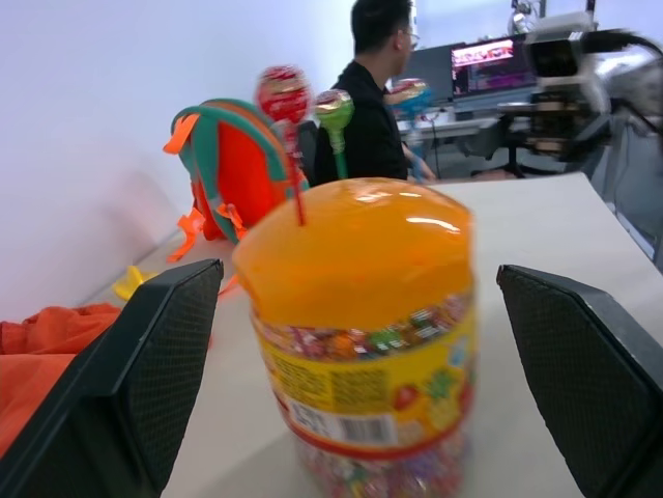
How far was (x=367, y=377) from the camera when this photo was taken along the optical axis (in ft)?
0.640

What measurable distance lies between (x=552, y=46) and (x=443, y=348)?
0.289 meters

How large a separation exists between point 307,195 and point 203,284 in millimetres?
147

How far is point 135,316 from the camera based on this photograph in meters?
0.068

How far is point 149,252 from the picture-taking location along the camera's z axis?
74.8 cm

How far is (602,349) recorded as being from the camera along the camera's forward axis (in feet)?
0.213

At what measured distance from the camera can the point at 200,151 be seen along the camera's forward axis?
604 mm

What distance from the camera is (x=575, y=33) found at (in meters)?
0.320

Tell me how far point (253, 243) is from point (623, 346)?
0.613 feet

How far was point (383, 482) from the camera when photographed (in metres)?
0.235

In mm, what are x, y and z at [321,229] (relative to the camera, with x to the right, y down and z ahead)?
(-4, -10, 197)

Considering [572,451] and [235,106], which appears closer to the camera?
[572,451]

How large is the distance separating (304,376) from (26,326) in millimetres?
495

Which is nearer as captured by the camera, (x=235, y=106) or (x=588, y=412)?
(x=588, y=412)

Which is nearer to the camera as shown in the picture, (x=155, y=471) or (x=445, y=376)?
(x=155, y=471)

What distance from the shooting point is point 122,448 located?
6.0cm

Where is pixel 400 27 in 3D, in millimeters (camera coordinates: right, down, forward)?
(201, -641, 1167)

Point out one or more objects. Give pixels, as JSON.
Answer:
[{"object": "person", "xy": [373, 93]}]
